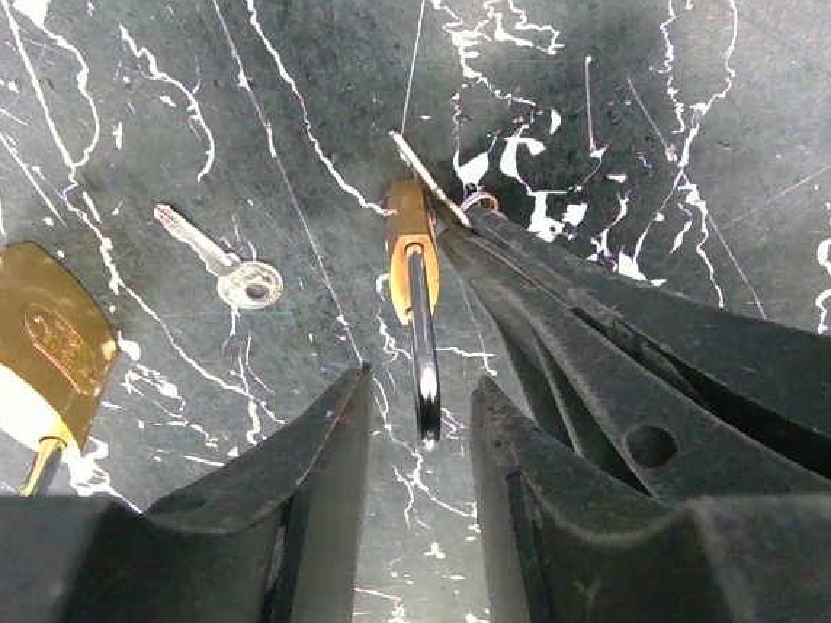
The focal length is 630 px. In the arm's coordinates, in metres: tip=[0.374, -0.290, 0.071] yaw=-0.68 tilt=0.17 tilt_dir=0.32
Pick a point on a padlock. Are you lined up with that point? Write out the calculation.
Padlock: pixel (25, 350)
Where the gripper would land: (403, 248)
Offset right in the image ~ -0.098 m
Offset up in the image ~ -0.003 m
Image right, in the arm's axes = (cos(yaw), sin(yaw)) = (cos(-0.68), sin(-0.68)) = (0.778, -0.629)
Image up, in the arm's axes = (-sin(yaw), cos(yaw)) = (0.629, 0.778)
Move = offset right * image right + offset up * image up = -0.098 * (0.778, -0.629) + (-0.003) * (0.629, 0.778) = (-0.078, 0.059) m
New position = tip + move = (0.374, -0.290) + (-0.078, 0.059) = (0.296, -0.231) m
Length of the move = sqrt((-0.078)**2 + 0.059**2) = 0.098 m
Lined up (within 0.02 m)? 0.098 >= 0.02, so no
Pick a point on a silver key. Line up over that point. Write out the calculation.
Silver key: pixel (247, 281)
Where the gripper would land: (403, 248)
Offset right in the image ~ -0.047 m
Offset up in the image ~ -0.009 m
Image right, in the arm's axes = (cos(yaw), sin(yaw)) = (cos(-0.68), sin(-0.68)) = (0.778, -0.629)
Image up, in the arm's axes = (-sin(yaw), cos(yaw)) = (0.629, 0.778)
Move = offset right * image right + offset up * image up = -0.047 * (0.778, -0.629) + (-0.009) * (0.629, 0.778) = (-0.042, 0.023) m
New position = tip + move = (0.374, -0.290) + (-0.042, 0.023) = (0.332, -0.267) m
Length of the move = sqrt((-0.042)**2 + 0.023**2) = 0.048 m
Lined up before the move (within 0.02 m)? 0.048 >= 0.02, so no
